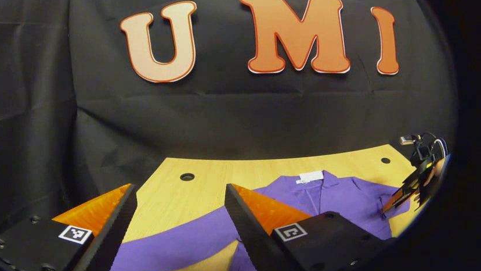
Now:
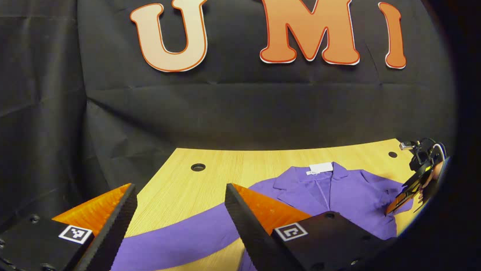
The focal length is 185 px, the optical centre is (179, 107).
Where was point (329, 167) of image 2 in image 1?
[319, 175]
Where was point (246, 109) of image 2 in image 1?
[234, 118]
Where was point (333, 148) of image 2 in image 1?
[324, 156]
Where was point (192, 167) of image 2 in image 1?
[181, 176]
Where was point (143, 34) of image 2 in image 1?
[133, 43]
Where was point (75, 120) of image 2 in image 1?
[65, 129]
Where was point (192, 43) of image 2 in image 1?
[180, 53]
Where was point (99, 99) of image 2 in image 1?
[89, 109]
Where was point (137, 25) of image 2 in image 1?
[126, 35]
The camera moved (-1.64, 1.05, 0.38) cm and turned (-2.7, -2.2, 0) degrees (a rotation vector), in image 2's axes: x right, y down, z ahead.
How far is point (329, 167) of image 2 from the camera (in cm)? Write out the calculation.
Match in image 1: (319, 175)
Lens distortion: too large to triangulate
Estimated depth: about 50.0 cm
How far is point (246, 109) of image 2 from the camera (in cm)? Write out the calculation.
Match in image 1: (234, 118)
Lens distortion: small
With the camera's turn undone = (234, 118) rotated by (2.7, 2.2, 0) degrees = (242, 109)
Disparity in x = 242 - 246 = -4 px, too small to triangulate
Estimated depth: about 69.0 cm
